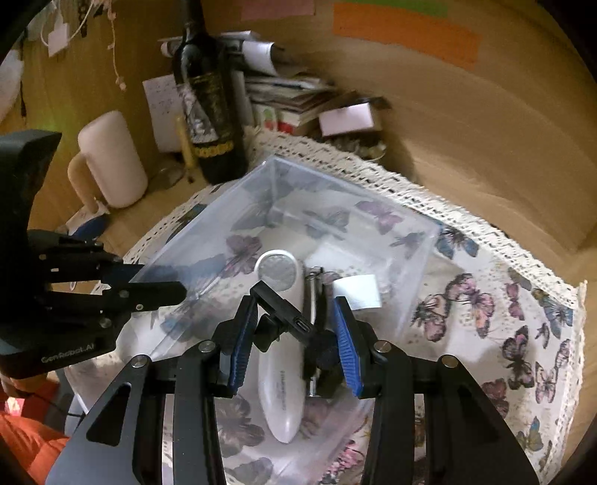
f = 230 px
If someone denied that the white cylinder @ 112,160 is farther from the camera than the black gadget, would they be right or wrong?
wrong
If I poke the left side of the white cylinder @ 112,160, as seen in the image, does it move closer to the card @ 358,291?
yes
Using screen coordinates where y increases downward, is the dy needed to move a cursor from the white cylinder @ 112,160 to the shaver negative or positive?
positive
Which direction, right or left as seen in the image, should the white cylinder @ 112,160 be nudged to get it closer to the card @ 358,291?
right
If the true camera distance of the white cylinder @ 112,160 were mistakenly recorded as the distance of the black gadget, would the recorded value for the black gadget be too high or too low?
too high
